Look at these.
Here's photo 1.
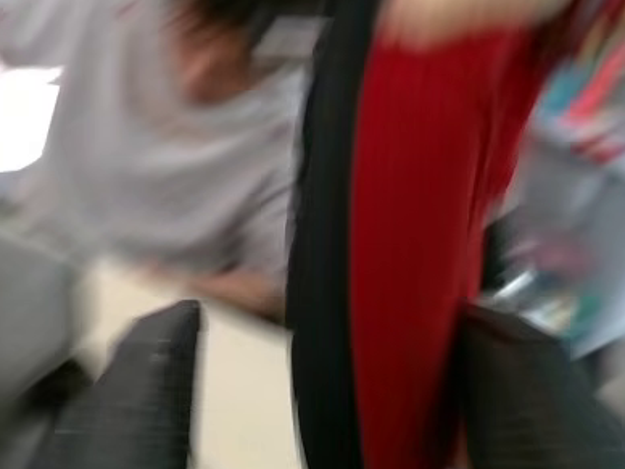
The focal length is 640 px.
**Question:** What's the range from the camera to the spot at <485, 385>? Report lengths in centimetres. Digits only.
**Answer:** 7.5

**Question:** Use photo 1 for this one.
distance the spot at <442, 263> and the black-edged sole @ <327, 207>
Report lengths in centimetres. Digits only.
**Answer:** 1.6

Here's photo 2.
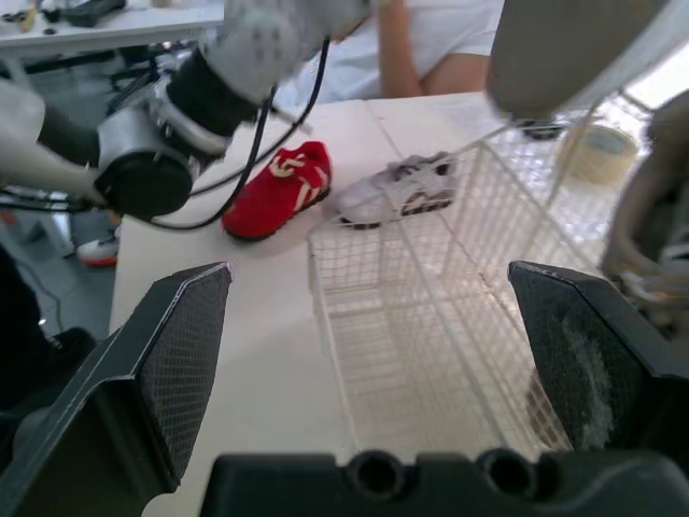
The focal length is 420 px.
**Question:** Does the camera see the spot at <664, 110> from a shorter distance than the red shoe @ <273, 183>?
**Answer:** yes

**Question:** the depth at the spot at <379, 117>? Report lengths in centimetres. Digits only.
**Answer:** 70.3

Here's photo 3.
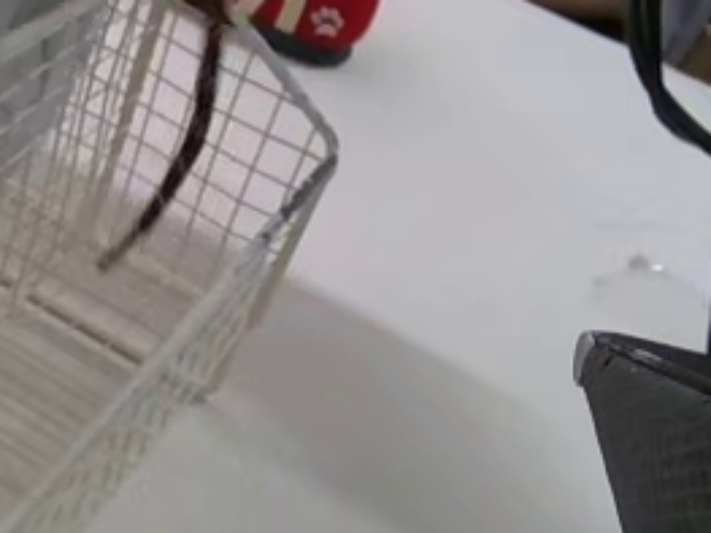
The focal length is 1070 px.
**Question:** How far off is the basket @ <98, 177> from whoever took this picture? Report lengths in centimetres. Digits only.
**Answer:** 36.8

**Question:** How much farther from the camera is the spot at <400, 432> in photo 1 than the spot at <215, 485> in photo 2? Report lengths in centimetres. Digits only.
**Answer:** 3.7

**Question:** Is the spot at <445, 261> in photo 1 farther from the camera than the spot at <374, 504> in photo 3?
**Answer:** no

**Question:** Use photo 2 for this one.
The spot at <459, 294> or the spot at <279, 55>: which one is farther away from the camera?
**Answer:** spot at <459, 294>

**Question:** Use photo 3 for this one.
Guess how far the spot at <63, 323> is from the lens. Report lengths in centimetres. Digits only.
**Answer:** 36.6

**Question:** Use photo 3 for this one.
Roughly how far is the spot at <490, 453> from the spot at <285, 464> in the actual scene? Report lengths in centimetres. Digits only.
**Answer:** 8.3

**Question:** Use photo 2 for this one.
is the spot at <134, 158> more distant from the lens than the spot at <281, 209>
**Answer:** no

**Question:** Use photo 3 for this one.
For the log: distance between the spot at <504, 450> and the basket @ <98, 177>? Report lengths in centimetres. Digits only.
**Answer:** 17.8

